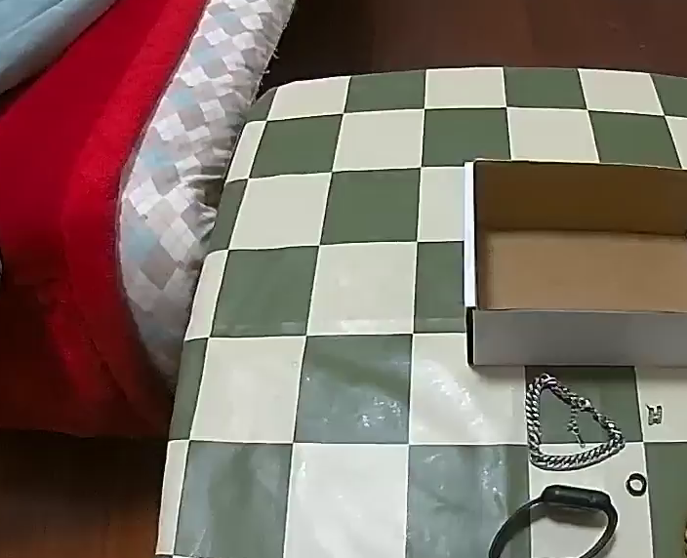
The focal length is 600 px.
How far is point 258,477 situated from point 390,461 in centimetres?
8.8

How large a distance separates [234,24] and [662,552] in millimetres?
722

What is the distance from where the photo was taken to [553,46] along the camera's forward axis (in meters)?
1.303

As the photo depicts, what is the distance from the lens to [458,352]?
39.7 cm

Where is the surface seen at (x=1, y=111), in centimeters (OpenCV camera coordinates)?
(-41.1, -21.5, 61.5)

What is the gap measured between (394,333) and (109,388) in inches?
13.74

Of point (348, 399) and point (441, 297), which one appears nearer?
point (348, 399)

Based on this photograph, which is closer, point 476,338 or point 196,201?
point 476,338

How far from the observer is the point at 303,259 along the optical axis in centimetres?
46.8

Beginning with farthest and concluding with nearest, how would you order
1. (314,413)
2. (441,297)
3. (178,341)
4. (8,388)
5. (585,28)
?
(585,28), (8,388), (178,341), (441,297), (314,413)

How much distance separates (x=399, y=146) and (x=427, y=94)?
3.12 inches

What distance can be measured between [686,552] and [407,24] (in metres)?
1.412

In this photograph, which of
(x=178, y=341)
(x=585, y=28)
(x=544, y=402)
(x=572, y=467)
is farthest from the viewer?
(x=585, y=28)

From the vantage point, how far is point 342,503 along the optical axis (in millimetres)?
352

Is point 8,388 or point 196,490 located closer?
point 196,490

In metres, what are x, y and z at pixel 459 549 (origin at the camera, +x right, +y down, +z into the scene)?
(0.066, 0.159, 0.322)

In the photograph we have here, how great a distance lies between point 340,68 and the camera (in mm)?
1360

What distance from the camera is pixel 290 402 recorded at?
400 mm

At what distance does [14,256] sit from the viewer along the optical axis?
20.09 inches

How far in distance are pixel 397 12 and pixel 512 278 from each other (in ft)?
4.207

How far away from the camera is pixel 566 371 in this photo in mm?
374

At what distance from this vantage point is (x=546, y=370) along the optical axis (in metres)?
0.377

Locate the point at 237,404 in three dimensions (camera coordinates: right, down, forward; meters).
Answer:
(-0.075, 0.085, 0.407)
